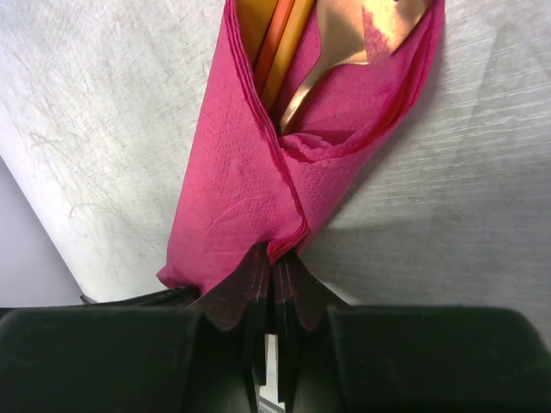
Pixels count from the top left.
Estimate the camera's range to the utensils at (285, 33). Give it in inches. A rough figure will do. I'd estimate 4 inches.
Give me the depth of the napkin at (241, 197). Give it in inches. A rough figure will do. That's 5 inches.
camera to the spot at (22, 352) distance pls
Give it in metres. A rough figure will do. The camera is 0.03 metres from the spot at (22, 352).
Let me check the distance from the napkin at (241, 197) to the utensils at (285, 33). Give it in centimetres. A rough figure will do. I get 6 centimetres.
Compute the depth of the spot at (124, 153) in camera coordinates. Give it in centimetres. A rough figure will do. 22 centimetres, roughly.
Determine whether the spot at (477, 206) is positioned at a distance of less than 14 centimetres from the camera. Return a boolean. true
